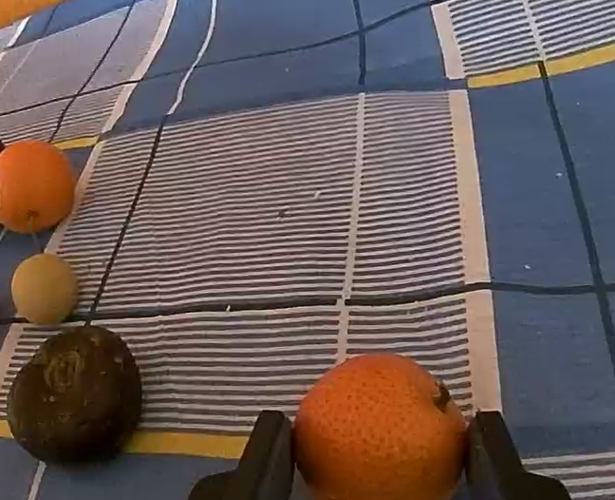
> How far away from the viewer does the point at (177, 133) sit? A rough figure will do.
26 centimetres
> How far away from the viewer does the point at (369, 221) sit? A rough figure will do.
19 centimetres
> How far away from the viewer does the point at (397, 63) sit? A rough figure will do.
25 centimetres
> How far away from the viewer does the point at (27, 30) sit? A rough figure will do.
43 centimetres
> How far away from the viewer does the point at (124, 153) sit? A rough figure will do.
26 centimetres
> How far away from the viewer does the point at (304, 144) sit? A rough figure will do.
23 centimetres
